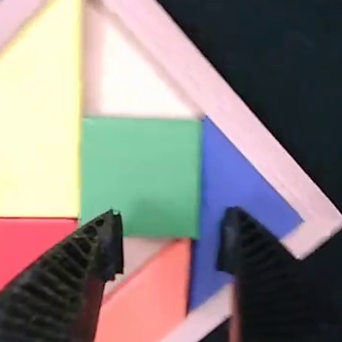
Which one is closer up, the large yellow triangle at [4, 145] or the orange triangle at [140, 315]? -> The closer one is the large yellow triangle.
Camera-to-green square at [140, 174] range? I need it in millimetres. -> The green square at [140, 174] sits about 138 mm away.
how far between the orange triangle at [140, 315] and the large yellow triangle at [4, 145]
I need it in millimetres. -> My estimate is 76 mm.
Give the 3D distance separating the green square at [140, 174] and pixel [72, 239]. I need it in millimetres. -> roughly 34 mm
